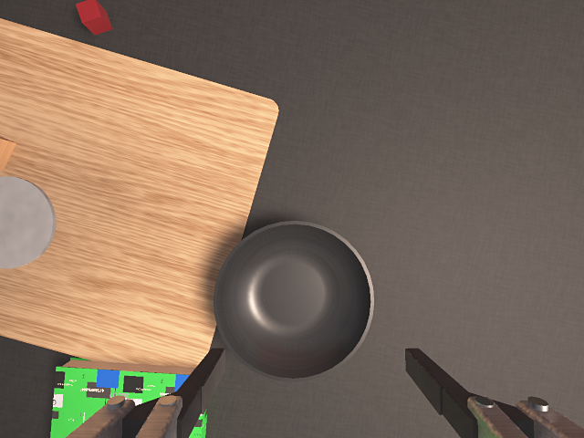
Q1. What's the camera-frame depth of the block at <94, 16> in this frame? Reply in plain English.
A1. The camera's distance to the block at <94, 16> comes out to 10.7 inches.

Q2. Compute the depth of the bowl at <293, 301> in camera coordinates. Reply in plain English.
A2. From the viewpoint of this photo, the bowl at <293, 301> is 11.4 inches away.

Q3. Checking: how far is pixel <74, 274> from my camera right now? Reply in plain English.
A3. The depth of pixel <74, 274> is 11.3 inches.

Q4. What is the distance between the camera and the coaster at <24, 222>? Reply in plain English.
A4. The z-distance from the camera to the coaster at <24, 222> is 11.1 inches.

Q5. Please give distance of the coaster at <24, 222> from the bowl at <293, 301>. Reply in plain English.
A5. The distance separating the coaster at <24, 222> and the bowl at <293, 301> is roughly 10.5 inches.

